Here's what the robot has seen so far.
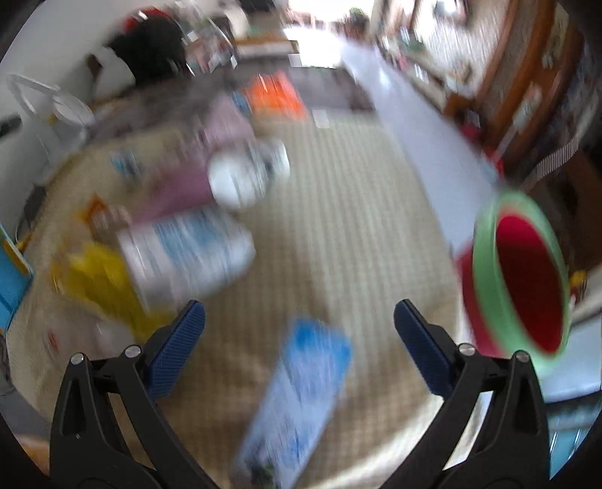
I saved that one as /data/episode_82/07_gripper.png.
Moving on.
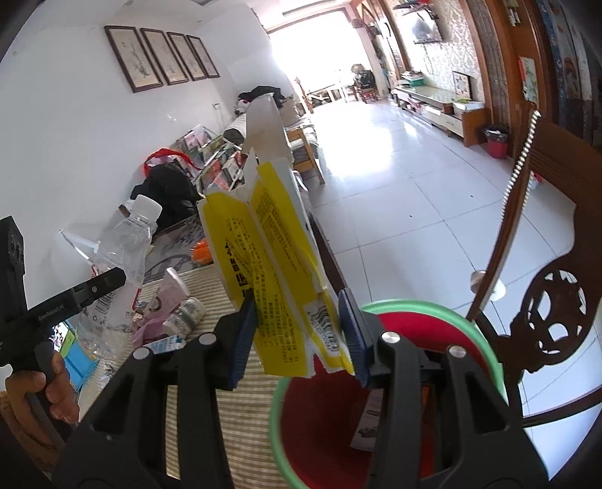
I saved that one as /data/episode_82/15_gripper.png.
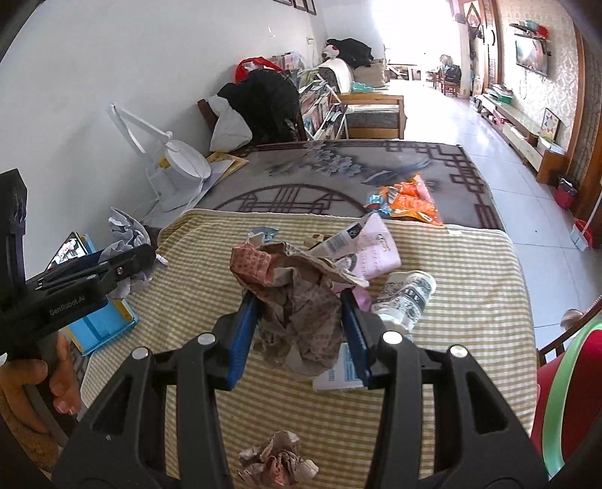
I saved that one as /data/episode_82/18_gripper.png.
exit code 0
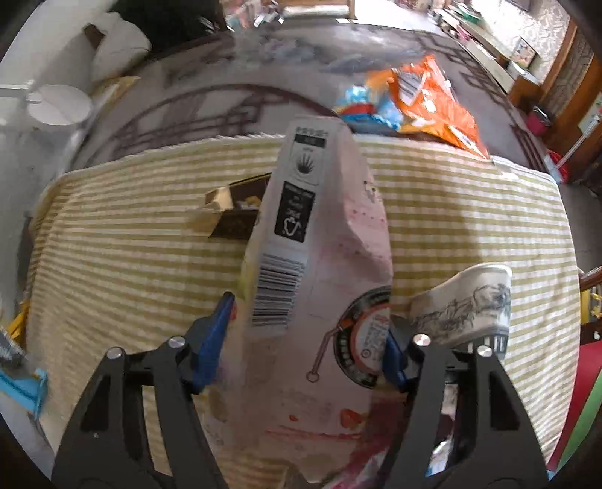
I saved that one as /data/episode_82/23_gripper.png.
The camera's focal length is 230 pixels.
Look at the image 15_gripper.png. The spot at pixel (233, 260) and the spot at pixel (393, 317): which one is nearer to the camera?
The spot at pixel (233, 260)
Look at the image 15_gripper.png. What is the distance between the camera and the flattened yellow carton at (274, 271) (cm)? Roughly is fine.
Roughly 10 centimetres
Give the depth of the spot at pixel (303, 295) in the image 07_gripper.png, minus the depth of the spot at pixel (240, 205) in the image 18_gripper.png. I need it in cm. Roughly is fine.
-30 centimetres
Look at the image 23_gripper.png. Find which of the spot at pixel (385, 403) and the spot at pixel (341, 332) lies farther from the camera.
The spot at pixel (385, 403)
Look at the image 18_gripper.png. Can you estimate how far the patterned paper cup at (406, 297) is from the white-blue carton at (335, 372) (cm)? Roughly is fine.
Roughly 11 centimetres
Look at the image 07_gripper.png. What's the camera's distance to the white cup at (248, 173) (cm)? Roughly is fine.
Roughly 23 centimetres
